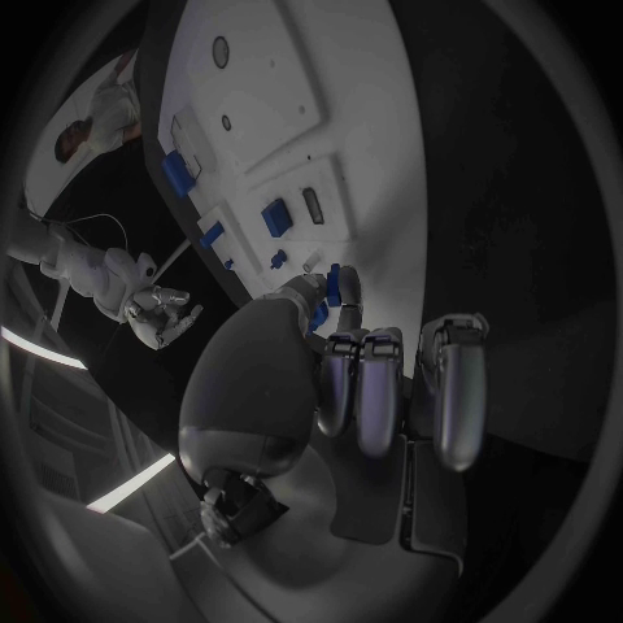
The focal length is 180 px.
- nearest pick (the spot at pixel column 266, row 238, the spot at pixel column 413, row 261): spot at pixel column 413, row 261
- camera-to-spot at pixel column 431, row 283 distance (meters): 0.115
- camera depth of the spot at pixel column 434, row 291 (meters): 0.118
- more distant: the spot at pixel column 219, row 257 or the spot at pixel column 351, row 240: spot at pixel column 219, row 257
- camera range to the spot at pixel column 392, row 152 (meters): 0.074
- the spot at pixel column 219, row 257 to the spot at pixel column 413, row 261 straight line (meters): 0.363
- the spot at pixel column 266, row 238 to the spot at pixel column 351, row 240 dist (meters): 0.121
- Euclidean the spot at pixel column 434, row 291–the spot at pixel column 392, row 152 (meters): 0.087
